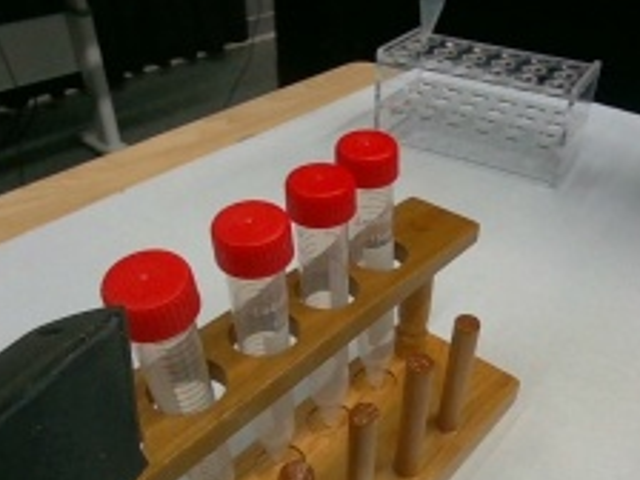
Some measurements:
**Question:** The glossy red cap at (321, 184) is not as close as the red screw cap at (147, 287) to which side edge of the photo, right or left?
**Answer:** Left.

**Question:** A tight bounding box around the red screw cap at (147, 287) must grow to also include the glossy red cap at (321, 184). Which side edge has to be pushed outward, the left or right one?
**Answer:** Right.

